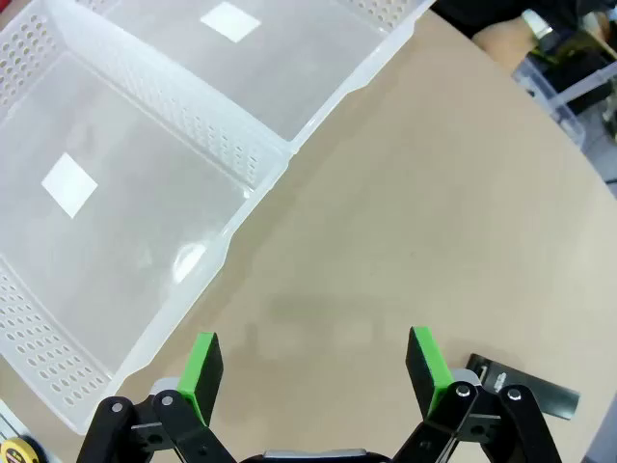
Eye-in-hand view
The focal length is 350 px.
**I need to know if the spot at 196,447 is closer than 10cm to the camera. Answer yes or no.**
yes

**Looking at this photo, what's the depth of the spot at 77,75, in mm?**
252mm

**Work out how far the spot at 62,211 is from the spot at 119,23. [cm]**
19.5cm

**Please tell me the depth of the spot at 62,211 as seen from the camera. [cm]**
23.7cm

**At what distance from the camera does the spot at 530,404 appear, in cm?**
8.0cm

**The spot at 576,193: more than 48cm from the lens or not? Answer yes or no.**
no

